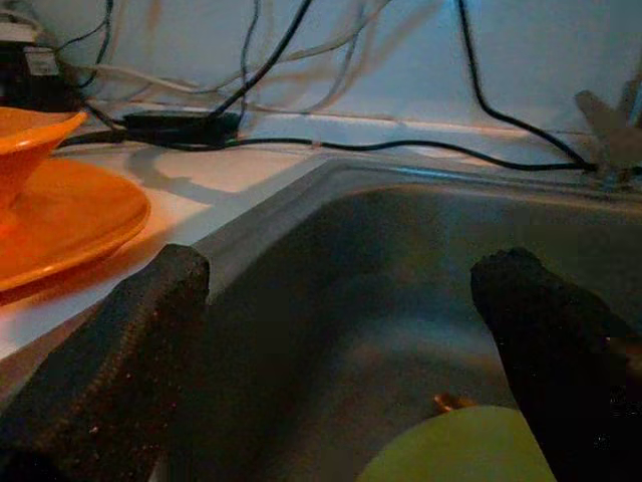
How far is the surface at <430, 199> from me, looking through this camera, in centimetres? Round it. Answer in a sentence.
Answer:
The distance between the lens and the surface at <430, 199> is 36 centimetres.
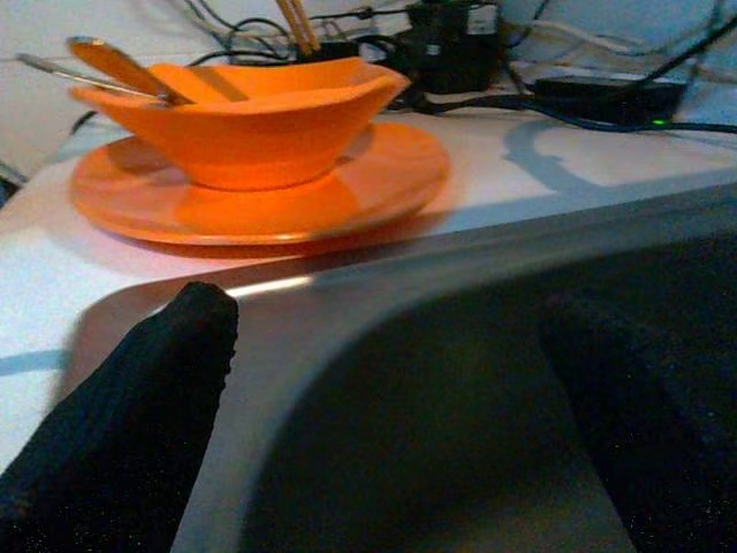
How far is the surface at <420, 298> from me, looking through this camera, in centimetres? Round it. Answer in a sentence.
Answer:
The distance between the lens and the surface at <420, 298> is 18 centimetres.
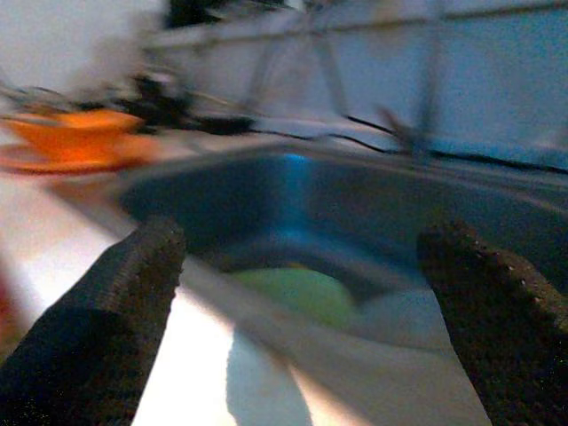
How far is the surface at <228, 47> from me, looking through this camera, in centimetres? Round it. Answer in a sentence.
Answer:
The distance between the lens and the surface at <228, 47> is 80 centimetres.
